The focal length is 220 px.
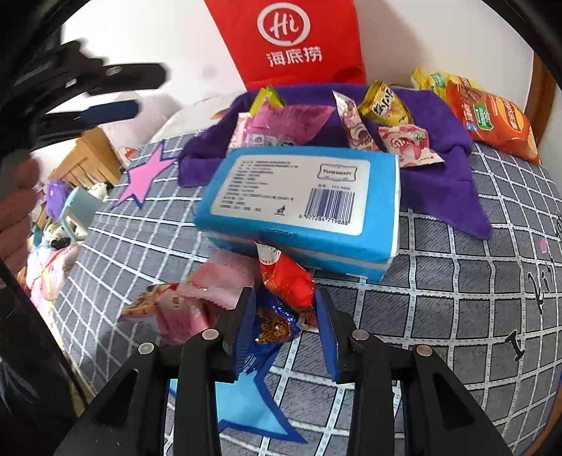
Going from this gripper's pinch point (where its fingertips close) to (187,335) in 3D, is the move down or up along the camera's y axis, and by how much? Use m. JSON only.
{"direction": "down", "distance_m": 0.033}

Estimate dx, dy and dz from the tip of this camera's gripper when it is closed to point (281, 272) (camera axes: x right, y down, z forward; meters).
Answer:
(-0.003, -0.015, 0.004)

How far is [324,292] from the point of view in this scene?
0.345ft

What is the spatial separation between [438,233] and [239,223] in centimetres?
17.3

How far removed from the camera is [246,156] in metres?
0.180

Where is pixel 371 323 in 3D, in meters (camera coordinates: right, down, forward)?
(0.065, 0.064, 0.143)

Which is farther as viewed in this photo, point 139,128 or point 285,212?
point 139,128

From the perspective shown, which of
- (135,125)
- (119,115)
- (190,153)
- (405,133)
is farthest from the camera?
(135,125)

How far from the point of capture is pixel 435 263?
15.0 centimetres

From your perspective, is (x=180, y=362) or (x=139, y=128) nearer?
(x=180, y=362)

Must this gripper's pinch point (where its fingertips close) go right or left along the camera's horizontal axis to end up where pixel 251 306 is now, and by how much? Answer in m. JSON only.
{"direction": "left", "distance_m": 0.018}

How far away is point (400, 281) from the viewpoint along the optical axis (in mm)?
152

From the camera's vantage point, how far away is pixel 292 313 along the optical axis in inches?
6.07

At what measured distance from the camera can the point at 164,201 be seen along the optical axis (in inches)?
10.90

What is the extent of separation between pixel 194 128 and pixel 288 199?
1.211ft

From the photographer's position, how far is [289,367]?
0.460 ft

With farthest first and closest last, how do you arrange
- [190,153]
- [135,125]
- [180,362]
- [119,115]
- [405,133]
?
[135,125], [190,153], [405,133], [119,115], [180,362]

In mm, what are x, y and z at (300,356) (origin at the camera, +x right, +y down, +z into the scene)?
(11, 88, 144)

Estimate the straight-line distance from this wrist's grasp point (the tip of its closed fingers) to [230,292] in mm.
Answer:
38

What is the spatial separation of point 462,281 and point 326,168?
0.149m

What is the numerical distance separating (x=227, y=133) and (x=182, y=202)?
125 millimetres

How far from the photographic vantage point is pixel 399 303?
14.4 centimetres

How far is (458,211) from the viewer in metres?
0.150

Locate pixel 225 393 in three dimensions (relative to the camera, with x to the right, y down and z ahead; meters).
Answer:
(-0.048, 0.124, 0.134)

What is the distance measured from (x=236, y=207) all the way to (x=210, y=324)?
0.280 ft

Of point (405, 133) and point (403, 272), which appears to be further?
point (405, 133)
